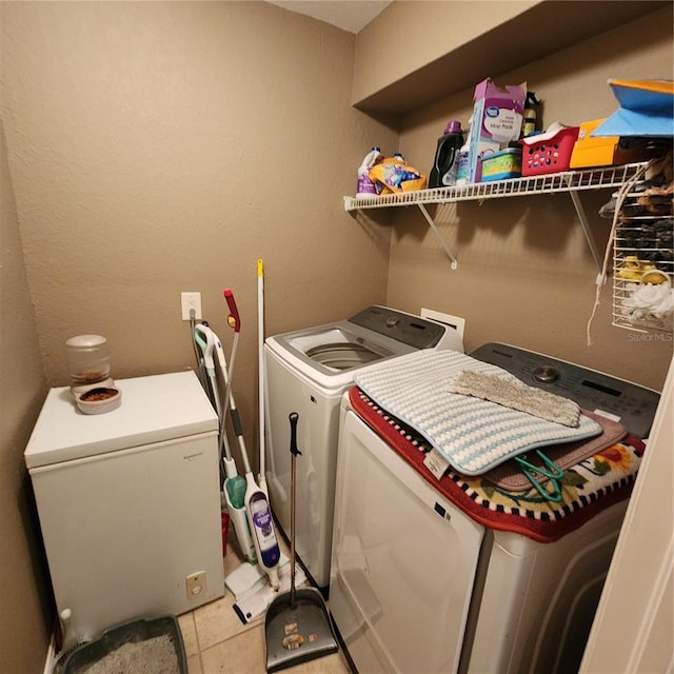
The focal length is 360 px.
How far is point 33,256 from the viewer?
1320 millimetres

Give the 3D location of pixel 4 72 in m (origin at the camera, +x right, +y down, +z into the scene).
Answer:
(-1.07, -0.85, 1.17)

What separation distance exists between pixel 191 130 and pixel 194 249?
47 cm

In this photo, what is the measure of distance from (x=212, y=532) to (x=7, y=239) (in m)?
1.21

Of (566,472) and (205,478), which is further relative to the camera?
(205,478)

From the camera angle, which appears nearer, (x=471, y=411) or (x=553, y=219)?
(x=471, y=411)

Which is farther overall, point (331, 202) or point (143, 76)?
point (331, 202)

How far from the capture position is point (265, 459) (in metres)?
1.83

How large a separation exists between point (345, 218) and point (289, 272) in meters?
0.42

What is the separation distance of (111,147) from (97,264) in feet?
1.44

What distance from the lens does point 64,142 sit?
1.28m

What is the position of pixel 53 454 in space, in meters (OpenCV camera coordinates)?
(-0.83, 0.34, 1.06)

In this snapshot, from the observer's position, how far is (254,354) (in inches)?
71.9

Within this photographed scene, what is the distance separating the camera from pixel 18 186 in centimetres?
125

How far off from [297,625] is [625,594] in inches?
50.4

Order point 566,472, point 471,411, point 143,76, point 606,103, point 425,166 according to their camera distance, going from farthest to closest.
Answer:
point 425,166 > point 143,76 > point 606,103 > point 471,411 > point 566,472

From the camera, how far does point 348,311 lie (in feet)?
6.66

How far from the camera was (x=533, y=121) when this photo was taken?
121cm

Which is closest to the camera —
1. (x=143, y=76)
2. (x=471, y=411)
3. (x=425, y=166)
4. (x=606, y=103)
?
(x=471, y=411)

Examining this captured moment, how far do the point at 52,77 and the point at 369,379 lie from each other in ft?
4.82

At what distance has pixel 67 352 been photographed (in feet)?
4.67

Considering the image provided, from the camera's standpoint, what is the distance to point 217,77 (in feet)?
4.79

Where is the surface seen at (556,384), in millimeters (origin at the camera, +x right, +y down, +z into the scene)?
(677, 148, 1118)
